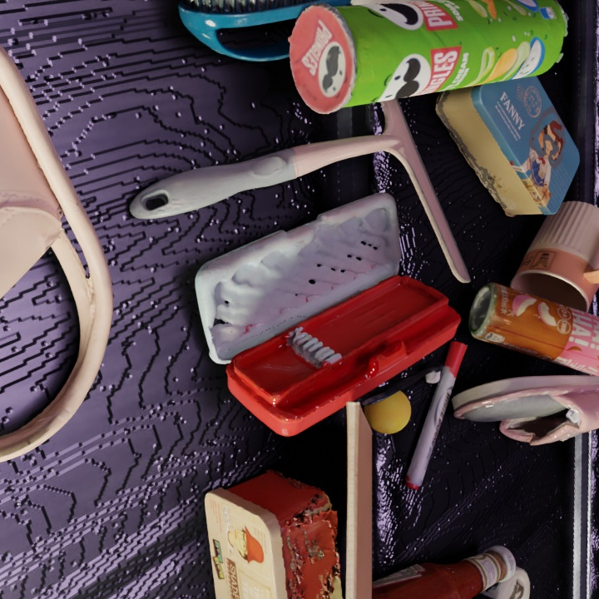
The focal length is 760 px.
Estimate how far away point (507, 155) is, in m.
0.708
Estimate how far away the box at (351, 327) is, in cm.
57.6
